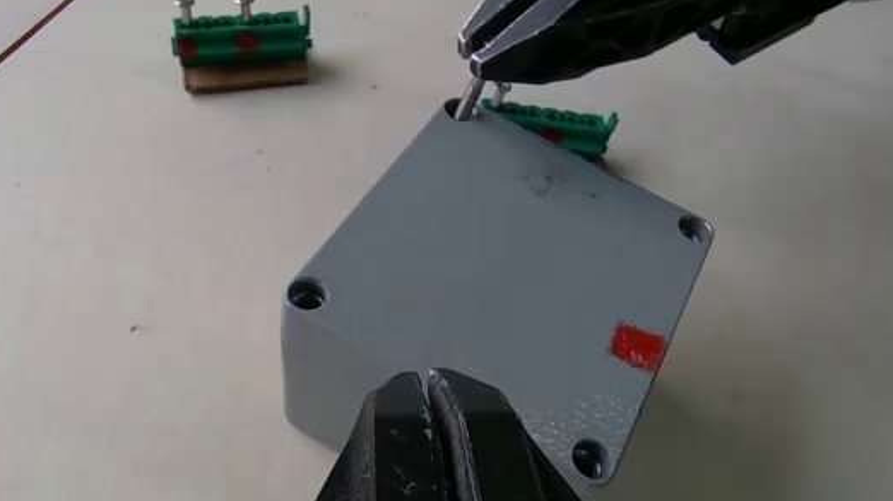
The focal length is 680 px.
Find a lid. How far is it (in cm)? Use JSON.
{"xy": [500, 272], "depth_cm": 14.6}
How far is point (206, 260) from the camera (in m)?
0.204
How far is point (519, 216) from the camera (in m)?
0.154
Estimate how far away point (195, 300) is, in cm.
19.7
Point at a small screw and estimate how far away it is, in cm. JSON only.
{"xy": [471, 96], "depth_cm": 16.3}
